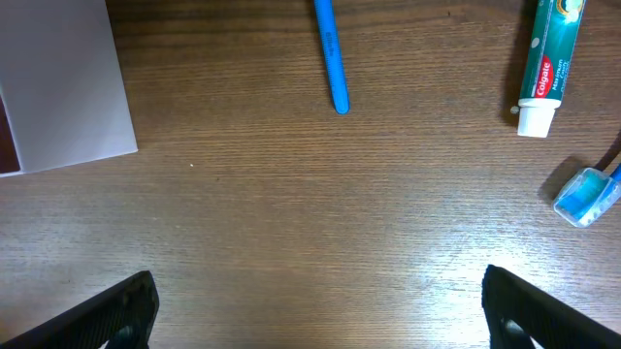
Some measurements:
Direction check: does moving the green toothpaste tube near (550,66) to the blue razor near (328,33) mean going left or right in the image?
Left.
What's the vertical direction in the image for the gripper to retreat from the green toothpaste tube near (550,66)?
Down.
